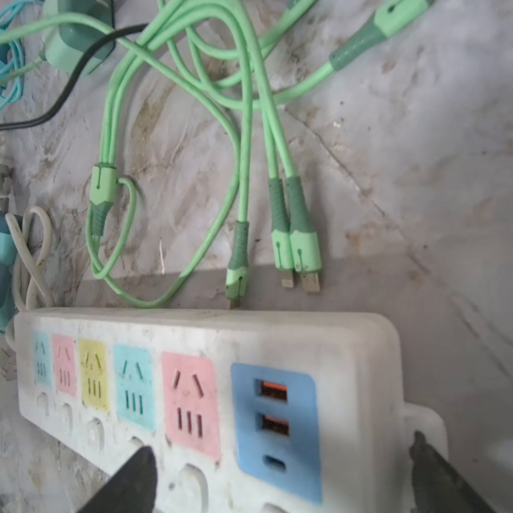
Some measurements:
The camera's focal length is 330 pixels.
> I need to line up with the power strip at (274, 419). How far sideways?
left by 0.4 cm
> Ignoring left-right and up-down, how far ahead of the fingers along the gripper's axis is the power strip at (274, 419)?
0.6 cm
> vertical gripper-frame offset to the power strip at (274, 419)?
up by 1.0 cm
